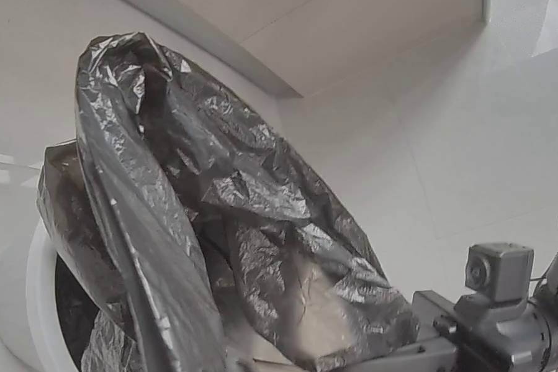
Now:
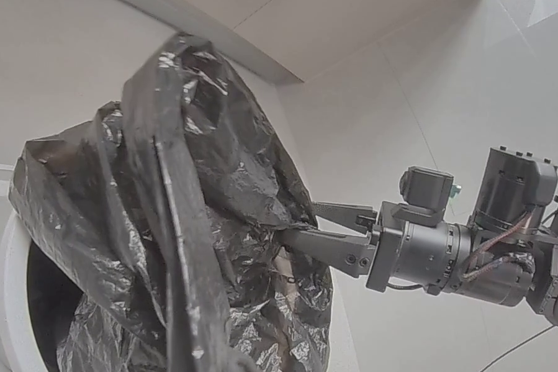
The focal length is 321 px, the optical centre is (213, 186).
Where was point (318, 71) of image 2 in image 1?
[319, 89]
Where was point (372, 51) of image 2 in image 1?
[372, 74]
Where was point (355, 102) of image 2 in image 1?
[352, 122]
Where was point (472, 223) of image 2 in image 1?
moved
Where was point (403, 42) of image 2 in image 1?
[403, 68]
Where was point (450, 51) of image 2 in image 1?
[447, 81]
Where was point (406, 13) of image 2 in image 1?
[408, 40]
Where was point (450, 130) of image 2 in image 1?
[440, 156]
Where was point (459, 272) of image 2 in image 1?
moved
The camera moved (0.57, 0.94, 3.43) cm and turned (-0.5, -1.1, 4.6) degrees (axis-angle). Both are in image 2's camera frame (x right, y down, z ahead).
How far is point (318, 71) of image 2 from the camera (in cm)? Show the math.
Same point in image 1: (319, 89)
Lens distortion: too large to triangulate
Depth: about 103.0 cm
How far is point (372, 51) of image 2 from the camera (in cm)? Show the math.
Same point in image 1: (372, 74)
Lens distortion: too large to triangulate
Depth: about 91.8 cm
